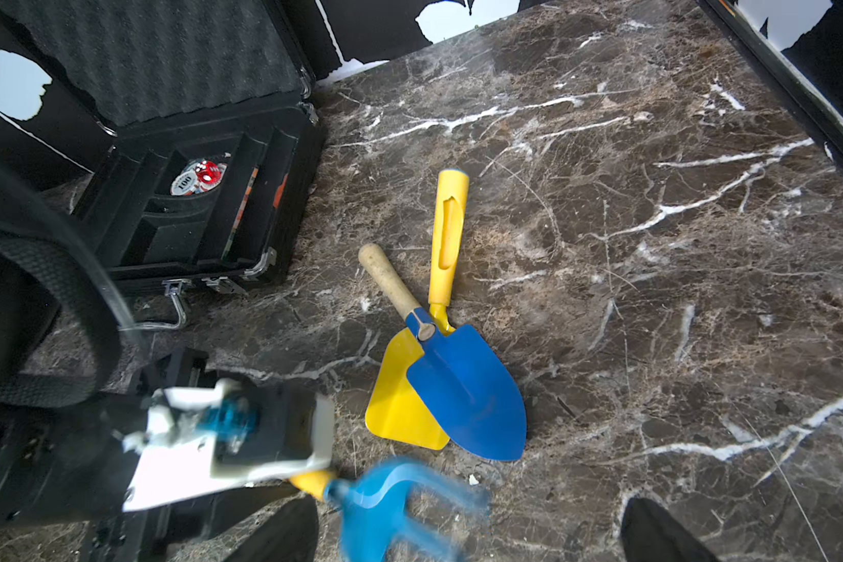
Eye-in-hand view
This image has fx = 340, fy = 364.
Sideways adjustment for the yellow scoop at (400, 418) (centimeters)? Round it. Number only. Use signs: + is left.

5

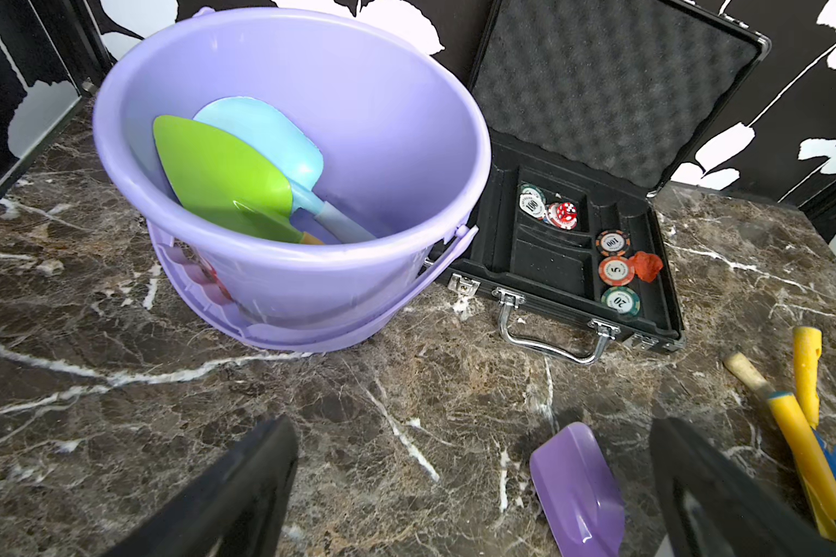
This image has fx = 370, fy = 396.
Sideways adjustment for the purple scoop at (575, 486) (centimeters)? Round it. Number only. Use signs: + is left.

-8

